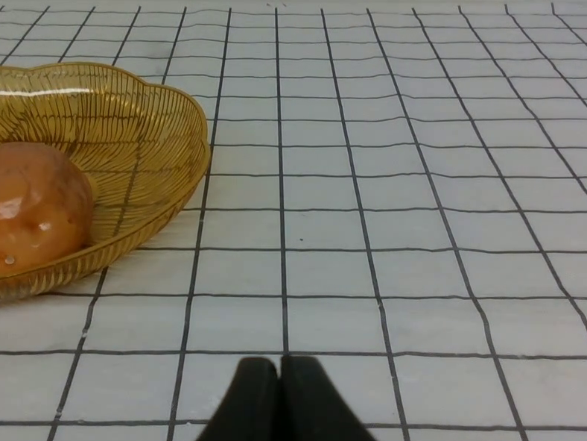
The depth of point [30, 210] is 307 mm.
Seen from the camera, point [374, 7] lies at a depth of 732 mm.
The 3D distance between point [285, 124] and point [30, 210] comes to 240 mm.
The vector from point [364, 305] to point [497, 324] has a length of 64 mm.
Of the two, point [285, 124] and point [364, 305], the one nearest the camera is point [364, 305].
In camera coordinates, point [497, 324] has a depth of 337 mm.
